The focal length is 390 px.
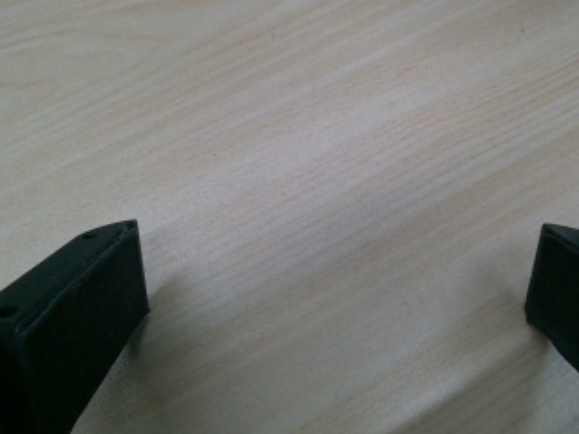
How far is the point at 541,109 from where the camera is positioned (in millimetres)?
123

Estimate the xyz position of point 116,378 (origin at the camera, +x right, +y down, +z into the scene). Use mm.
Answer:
(-41, 38, 94)

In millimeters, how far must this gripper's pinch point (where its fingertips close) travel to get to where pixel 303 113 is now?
43

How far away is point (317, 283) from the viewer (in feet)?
0.33

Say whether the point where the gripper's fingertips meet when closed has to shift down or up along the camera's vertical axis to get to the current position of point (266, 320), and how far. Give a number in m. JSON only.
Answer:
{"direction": "down", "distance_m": 0.018}

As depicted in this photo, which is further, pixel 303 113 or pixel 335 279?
pixel 303 113

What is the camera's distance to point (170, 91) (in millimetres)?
131

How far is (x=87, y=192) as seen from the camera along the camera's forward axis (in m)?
0.12

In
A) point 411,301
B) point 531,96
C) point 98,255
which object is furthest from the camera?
point 531,96

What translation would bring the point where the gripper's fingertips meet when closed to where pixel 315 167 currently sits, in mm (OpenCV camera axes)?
(-5, -22, 3)

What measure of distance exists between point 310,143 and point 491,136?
0.06 meters

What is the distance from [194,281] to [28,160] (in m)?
0.07

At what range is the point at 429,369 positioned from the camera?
3.61 inches

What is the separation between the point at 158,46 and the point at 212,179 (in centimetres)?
6.1

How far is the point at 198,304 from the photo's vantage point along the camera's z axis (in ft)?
0.33

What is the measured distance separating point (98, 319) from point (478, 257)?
0.297 ft

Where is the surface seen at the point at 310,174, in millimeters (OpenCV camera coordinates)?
(6, -12, 116)

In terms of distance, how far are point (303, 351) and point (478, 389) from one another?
42 millimetres

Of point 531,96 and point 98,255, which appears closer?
point 98,255

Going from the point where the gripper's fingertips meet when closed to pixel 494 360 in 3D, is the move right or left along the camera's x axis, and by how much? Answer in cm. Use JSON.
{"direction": "right", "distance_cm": 3.6}

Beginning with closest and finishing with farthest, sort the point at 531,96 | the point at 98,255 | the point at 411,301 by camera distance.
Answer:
the point at 98,255 < the point at 411,301 < the point at 531,96

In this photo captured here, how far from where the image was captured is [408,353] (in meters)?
0.09

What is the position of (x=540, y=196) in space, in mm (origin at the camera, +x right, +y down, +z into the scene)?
(72, -6, 110)

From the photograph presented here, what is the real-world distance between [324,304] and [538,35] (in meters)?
0.12

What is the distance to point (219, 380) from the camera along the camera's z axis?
0.09m

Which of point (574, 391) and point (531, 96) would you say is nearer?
point (574, 391)

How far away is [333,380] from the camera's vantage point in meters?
0.09
